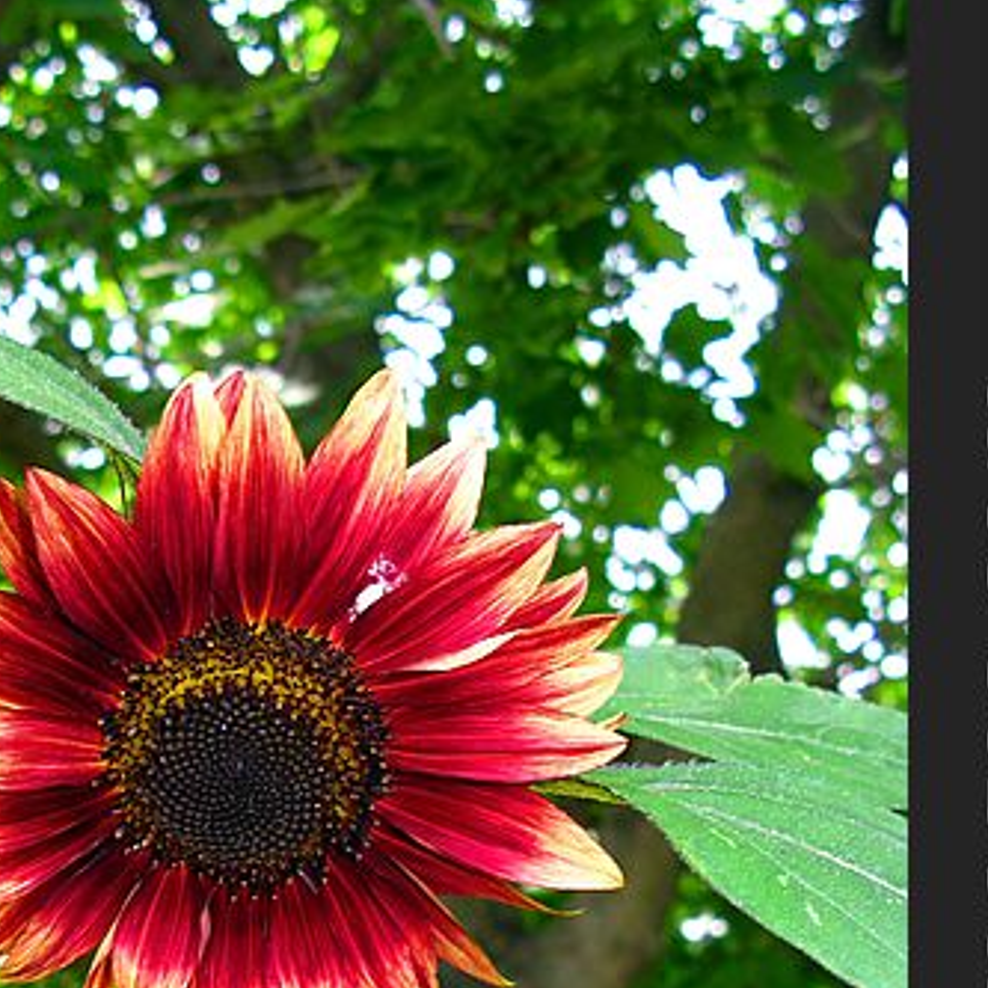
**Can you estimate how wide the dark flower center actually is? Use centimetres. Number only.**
5.2

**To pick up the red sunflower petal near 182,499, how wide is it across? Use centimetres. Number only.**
1.3

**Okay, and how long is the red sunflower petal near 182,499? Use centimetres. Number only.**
4.4

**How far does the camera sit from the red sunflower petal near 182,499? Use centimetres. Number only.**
54.4

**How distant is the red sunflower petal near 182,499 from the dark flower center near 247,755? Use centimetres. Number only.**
5.9

